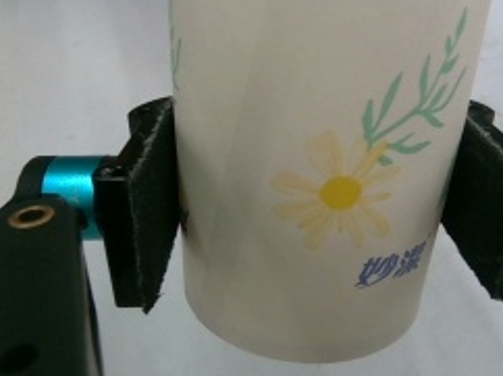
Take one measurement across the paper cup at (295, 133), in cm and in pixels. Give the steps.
Real span: about 4.6 cm
Edge pixels: (177, 133), (460, 133)
Apparent span = 460 - 177 = 283 px
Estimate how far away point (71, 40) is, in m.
0.28
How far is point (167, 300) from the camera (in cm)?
17.8
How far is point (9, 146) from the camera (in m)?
0.23
